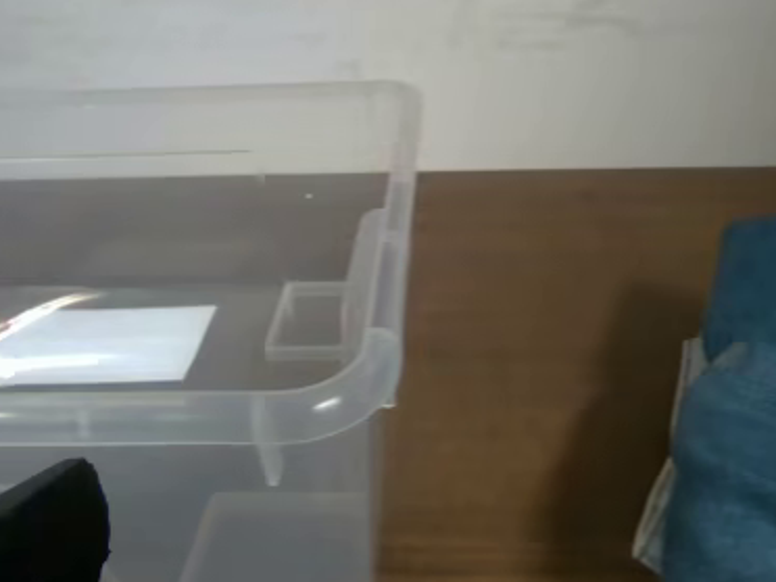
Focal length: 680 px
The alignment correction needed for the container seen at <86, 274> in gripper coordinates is 22.9 centimeters to the left and 13.2 centimeters down.
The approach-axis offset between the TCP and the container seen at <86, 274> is 33.0 centimeters.
